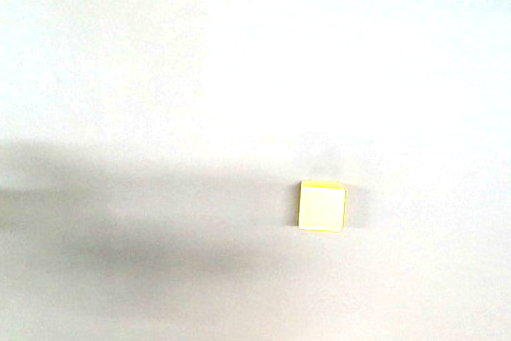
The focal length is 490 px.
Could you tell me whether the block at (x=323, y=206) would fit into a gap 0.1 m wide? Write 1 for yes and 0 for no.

1

